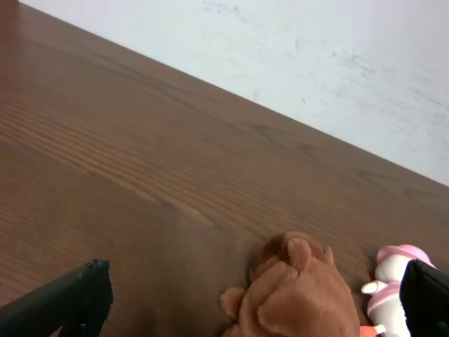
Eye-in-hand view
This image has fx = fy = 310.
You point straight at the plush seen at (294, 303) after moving 1.0 inches right and 3.1 inches down.
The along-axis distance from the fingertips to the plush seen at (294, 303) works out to 2.2 inches.
